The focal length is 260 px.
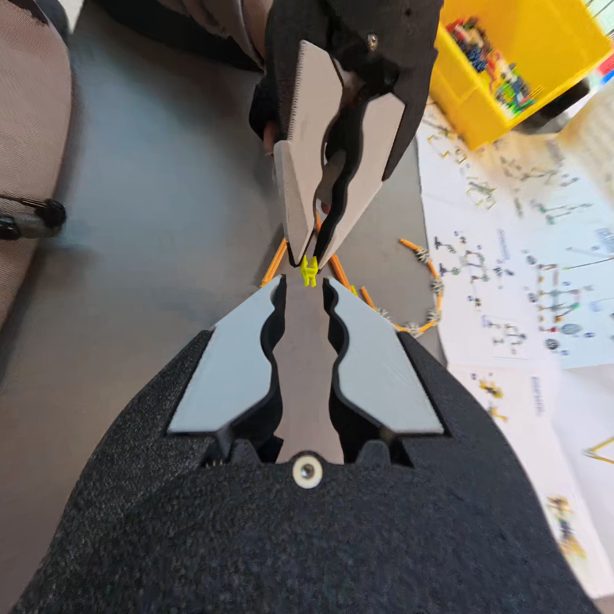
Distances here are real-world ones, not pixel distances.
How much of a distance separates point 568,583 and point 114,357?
19.1 centimetres

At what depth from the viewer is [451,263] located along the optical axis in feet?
0.93

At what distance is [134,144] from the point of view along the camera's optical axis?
0.18 m

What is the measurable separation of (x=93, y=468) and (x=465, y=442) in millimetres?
84

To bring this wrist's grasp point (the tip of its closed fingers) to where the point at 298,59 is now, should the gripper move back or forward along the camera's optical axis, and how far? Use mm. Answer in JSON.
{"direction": "back", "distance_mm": 37}

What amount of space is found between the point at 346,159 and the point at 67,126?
17.7cm

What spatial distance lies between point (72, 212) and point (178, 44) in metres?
0.17

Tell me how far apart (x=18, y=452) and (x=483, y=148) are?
0.55m

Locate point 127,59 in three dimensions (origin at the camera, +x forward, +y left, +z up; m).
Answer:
(0.197, 0.137, 0.190)

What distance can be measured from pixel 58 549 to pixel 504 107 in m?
0.62

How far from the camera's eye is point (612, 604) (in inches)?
9.54

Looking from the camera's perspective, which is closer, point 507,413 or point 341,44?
point 341,44

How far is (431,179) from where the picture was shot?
12.07 inches

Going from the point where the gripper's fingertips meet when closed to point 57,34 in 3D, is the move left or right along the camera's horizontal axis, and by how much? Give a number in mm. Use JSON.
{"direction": "left", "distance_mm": 155}

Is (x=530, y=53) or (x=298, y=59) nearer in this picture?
(x=298, y=59)

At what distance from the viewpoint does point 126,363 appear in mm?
153

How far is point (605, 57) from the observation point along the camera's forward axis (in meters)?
0.35

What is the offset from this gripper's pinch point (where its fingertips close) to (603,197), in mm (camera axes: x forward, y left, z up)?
(192, -396, 132)

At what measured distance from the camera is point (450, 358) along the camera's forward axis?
0.811ft

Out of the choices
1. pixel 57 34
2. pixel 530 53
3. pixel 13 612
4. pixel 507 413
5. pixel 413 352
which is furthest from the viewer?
pixel 530 53

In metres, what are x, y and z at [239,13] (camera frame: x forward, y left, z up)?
(0.157, 0.041, 0.179)

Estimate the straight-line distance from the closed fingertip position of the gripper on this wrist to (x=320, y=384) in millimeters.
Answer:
84

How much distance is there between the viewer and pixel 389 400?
0.07 meters

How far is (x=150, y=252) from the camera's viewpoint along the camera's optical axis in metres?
0.17

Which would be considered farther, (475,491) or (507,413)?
(507,413)

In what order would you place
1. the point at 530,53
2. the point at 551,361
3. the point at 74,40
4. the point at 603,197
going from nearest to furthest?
the point at 74,40 < the point at 551,361 < the point at 603,197 < the point at 530,53

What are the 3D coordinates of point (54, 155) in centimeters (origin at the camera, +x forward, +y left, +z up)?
(15.4, 15.0, 9.0)
